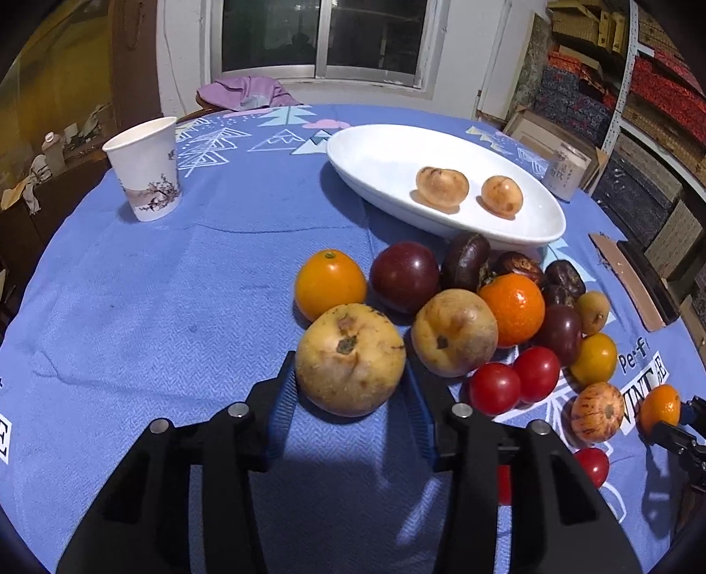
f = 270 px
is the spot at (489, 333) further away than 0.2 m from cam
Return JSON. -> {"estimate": false}
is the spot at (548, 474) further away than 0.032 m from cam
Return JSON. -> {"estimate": true}
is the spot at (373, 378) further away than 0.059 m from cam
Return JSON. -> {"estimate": true}
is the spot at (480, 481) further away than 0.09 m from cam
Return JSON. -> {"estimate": false}
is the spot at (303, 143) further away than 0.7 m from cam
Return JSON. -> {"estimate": false}
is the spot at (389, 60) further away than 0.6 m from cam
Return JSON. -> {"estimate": true}
